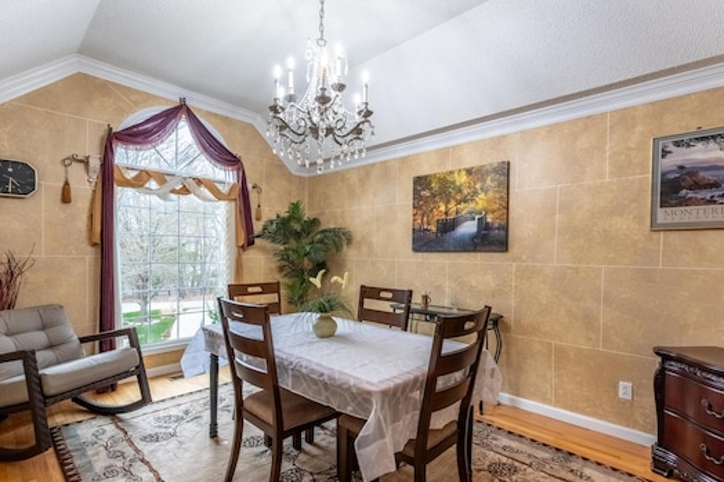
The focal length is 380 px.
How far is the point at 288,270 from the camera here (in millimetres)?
4803

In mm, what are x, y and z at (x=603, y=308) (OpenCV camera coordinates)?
(1775, 510, 2892)

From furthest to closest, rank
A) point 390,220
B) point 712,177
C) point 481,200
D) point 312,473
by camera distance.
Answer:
point 390,220 → point 481,200 → point 712,177 → point 312,473

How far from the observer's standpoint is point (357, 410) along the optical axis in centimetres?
158

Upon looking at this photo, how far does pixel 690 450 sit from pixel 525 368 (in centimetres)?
115

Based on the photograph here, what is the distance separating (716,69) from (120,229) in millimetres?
4792

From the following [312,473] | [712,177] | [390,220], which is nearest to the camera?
[312,473]

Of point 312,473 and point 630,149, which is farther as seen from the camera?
point 630,149

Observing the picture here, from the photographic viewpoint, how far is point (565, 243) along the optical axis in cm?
308

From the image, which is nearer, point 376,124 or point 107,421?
point 107,421

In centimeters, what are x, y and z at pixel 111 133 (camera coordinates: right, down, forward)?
(-235, -100, 345)

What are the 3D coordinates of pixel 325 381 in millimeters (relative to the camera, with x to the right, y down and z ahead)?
(-170, 642, 1675)

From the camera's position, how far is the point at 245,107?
4.40m

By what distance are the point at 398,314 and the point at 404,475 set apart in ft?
3.49

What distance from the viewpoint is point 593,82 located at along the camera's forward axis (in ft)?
9.33

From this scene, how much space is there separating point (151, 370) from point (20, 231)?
5.60ft

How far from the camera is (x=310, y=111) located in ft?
7.77

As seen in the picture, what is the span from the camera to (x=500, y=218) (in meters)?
3.41

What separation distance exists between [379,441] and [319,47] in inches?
86.0

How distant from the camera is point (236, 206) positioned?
4.38 meters

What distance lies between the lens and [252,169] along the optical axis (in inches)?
181

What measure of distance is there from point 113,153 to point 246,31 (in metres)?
1.69

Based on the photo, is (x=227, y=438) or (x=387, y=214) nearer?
(x=227, y=438)
